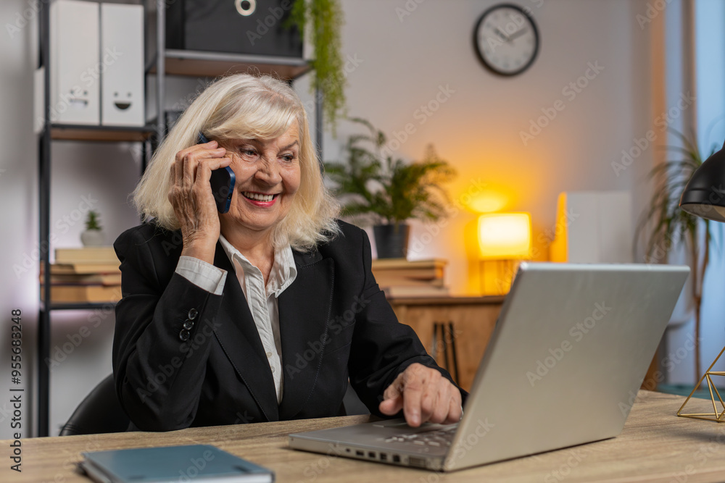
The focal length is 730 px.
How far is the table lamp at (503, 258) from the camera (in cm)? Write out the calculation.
Edges: (503, 212), (503, 294)
True span: about 38.3 cm
Span in pixels = 294 - 212 = 82 px
Distance = focal length * true span / span in pixels = 730 * 38.3 / 82 = 341.0 cm
